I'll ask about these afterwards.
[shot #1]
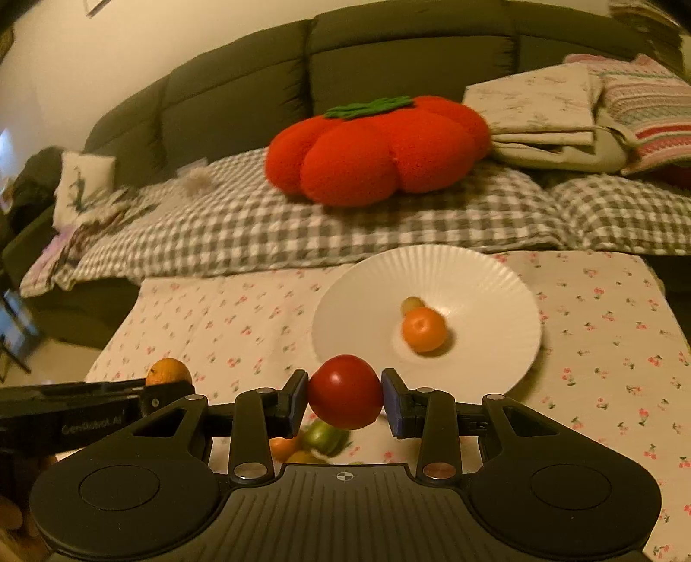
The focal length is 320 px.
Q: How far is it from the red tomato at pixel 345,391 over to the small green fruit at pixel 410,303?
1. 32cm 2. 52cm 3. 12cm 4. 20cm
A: 4. 20cm
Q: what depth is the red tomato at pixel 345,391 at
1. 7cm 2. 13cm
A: 2. 13cm
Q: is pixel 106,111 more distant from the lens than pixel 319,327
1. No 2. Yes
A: 2. Yes
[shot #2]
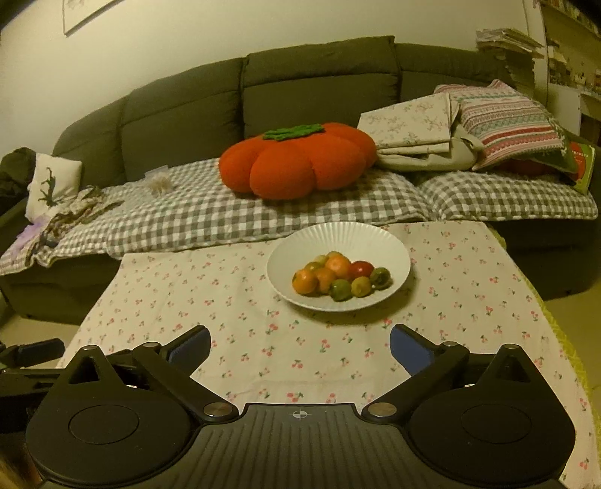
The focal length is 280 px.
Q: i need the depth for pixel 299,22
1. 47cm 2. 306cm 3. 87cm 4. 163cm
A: 3. 87cm
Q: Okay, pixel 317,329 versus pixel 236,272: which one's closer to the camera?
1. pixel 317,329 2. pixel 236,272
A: 1. pixel 317,329
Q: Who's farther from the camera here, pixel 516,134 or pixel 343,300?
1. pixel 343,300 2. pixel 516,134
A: 2. pixel 516,134
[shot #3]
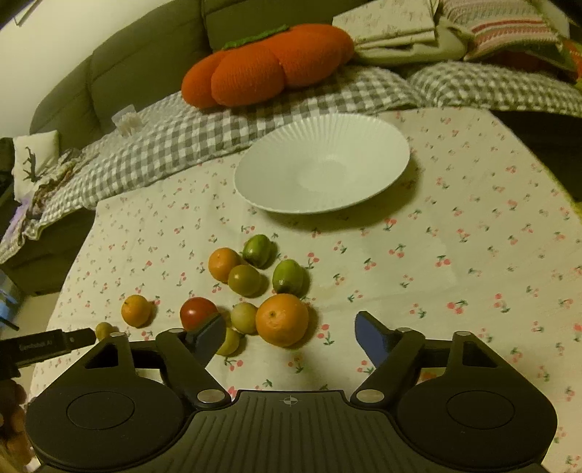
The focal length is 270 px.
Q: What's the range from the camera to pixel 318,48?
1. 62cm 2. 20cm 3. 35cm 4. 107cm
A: 3. 35cm
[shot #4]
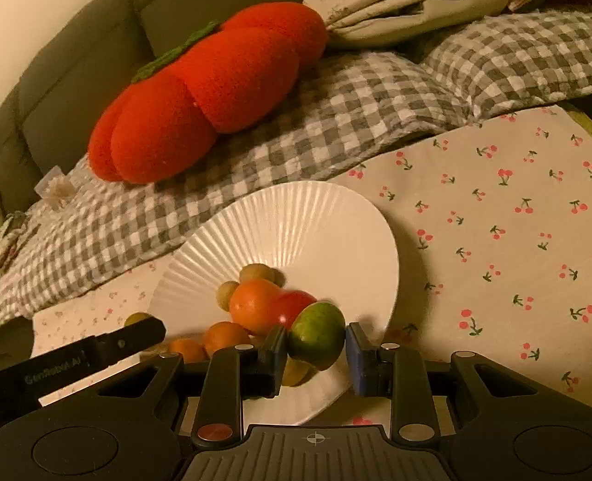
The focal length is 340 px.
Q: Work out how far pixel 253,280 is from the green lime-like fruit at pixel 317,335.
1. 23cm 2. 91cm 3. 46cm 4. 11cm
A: 4. 11cm
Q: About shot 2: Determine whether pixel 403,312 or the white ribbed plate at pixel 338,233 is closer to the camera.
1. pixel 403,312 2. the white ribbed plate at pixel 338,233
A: 1. pixel 403,312
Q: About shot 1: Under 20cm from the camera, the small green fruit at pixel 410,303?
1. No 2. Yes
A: 1. No
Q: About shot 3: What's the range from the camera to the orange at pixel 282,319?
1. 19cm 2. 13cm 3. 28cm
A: 1. 19cm
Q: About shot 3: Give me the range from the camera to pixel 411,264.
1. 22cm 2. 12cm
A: 1. 22cm
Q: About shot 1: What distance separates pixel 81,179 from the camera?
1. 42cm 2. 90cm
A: 2. 90cm
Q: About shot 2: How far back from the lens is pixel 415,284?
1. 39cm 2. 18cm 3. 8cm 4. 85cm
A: 1. 39cm
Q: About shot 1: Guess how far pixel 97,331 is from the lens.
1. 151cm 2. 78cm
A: 2. 78cm
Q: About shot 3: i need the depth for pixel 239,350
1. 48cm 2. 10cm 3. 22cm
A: 3. 22cm
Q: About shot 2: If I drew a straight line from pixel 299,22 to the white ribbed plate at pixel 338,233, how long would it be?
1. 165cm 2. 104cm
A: 2. 104cm
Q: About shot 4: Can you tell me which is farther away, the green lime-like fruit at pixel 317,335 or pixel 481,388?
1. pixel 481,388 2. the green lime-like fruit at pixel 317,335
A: 2. the green lime-like fruit at pixel 317,335
